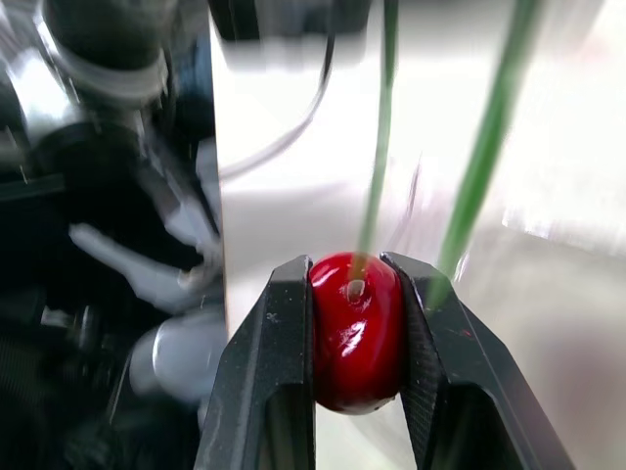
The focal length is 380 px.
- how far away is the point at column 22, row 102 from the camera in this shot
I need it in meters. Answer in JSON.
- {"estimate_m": 0.227}
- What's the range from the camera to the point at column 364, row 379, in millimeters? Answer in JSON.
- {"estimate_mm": 70}
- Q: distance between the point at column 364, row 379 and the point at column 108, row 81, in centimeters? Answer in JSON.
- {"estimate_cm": 22.8}
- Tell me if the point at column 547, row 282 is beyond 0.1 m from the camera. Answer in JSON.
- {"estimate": true}
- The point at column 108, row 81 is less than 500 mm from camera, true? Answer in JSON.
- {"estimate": true}
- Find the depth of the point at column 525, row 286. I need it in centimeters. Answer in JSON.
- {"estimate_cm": 21.4}
